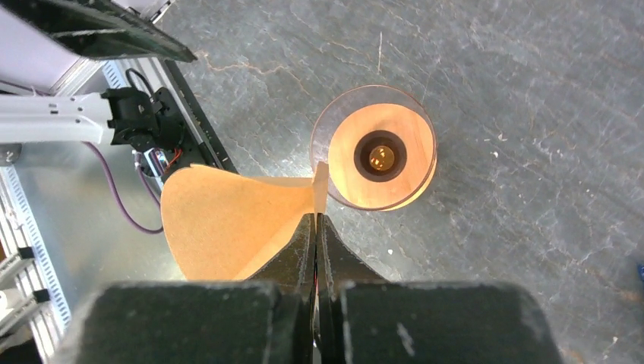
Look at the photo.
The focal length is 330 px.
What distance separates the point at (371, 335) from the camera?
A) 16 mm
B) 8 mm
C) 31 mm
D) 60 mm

C

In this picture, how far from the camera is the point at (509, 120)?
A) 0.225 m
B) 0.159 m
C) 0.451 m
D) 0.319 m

C

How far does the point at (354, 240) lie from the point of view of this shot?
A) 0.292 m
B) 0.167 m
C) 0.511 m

C

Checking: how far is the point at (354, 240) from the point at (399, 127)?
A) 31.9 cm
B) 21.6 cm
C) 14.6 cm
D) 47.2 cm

B

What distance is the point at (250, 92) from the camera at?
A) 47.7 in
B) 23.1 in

B

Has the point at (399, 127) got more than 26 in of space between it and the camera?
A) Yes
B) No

B

